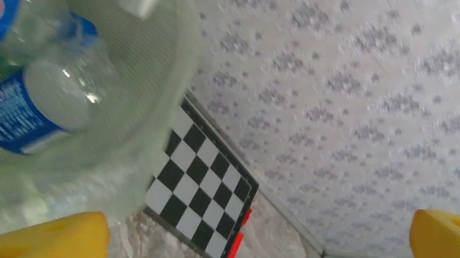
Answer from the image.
Which way, left or right, should you tell someone standing in front of the camera and facing it to turn so the bottle at (x=59, y=93) is straight ahead? Format: JSON
=> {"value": "right"}
Is the bottle at (x=59, y=93) closer to the image's left edge than to its right edge? Format: JSON
=> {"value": "yes"}
